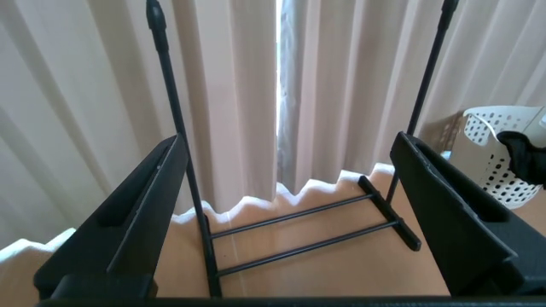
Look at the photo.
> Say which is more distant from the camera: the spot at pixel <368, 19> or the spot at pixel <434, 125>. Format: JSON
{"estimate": "spot at pixel <434, 125>"}
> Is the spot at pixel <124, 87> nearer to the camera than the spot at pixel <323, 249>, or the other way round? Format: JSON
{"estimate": "spot at pixel <124, 87>"}
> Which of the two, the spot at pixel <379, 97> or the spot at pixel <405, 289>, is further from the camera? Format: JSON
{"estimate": "spot at pixel <379, 97>"}
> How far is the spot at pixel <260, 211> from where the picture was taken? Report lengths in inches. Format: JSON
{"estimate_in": 47.9}
